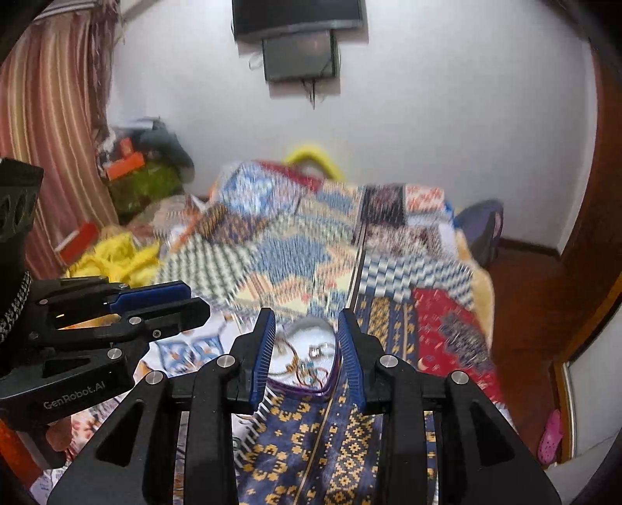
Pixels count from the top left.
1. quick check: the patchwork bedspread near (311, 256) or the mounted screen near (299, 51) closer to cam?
The patchwork bedspread
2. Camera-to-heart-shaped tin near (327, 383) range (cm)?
21 centimeters
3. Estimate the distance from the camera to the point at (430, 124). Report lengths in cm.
104 centimeters
